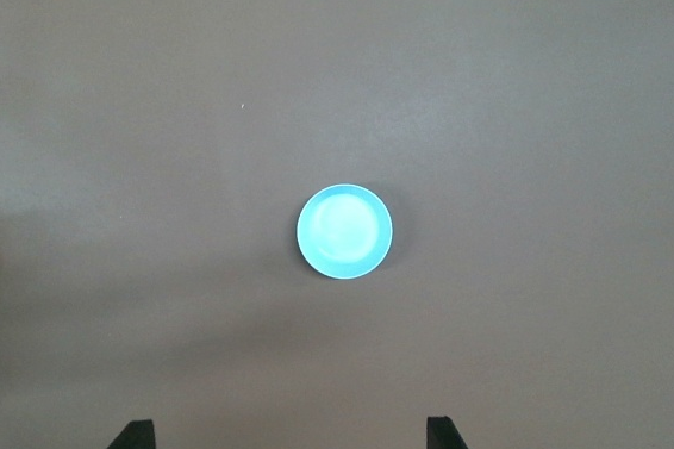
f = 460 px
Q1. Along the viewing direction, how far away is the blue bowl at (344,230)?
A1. Looks like 627mm.

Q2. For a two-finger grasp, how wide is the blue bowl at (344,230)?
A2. Something like 126mm.

